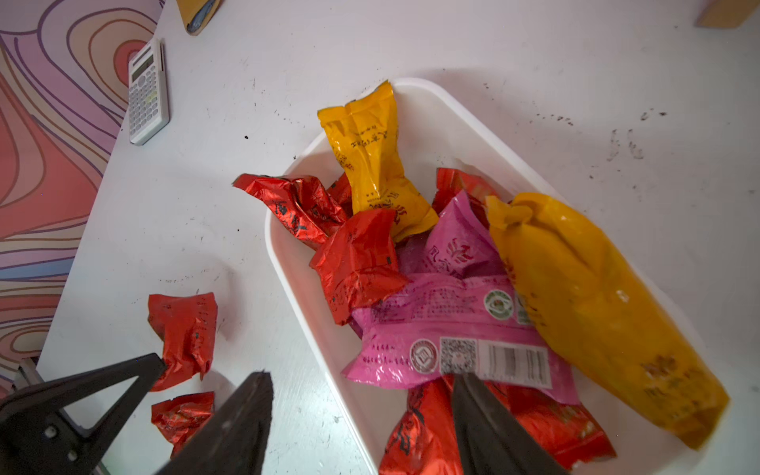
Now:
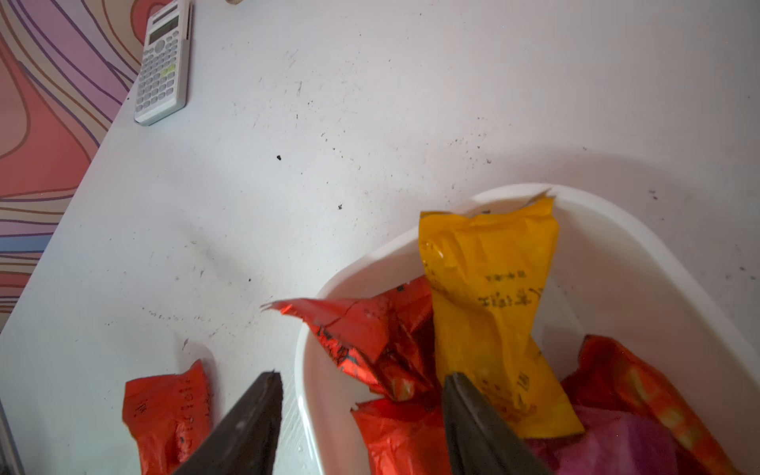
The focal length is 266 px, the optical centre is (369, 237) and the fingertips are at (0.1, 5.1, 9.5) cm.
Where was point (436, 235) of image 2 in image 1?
[329, 123]
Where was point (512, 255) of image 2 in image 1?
[370, 120]
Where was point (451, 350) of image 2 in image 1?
[356, 198]
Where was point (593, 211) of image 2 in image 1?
[418, 87]
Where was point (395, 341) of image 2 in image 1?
[328, 208]
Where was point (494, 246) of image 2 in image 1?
[360, 118]
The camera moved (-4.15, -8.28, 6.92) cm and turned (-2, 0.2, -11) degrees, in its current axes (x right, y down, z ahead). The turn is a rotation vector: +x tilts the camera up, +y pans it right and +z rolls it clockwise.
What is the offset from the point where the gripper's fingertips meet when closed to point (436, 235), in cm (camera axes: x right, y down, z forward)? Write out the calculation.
Same point in image 1: (329, 123)
Lens distortion: small, but non-square pixels can throw off triangulation
Estimated depth ≈ 11.1 cm
Right of the camera = (x - centre x) × depth / focal length = (436 - 369) × 11.1 / 266 = 2.8 cm
Down from the camera = (y - centre y) × depth / focal length = (235 - 237) × 11.1 / 266 = -0.1 cm
Offset = (right, down, depth) - fingertips = (2.8, -0.1, 11.1) - (0.1, 5.1, 9.5) = (2.7, -5.2, 1.6) cm
Would closing now pinch that exact spot? no
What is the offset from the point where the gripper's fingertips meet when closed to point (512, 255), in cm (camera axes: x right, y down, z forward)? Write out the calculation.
Same point in image 1: (370, 120)
Lens distortion: small, but non-square pixels can throw off triangulation
Estimated depth ≈ 10.2 cm
Right of the camera = (x - centre x) × depth / focal length = (512 - 369) × 10.2 / 266 = 5.5 cm
Down from the camera = (y - centre y) × depth / focal length = (255 - 237) × 10.2 / 266 = 0.7 cm
Offset = (right, down, depth) - fingertips = (5.5, 0.7, 10.2) - (0.1, 5.1, 9.5) = (5.4, -4.4, 0.7) cm
Would closing now pinch that exact spot? no
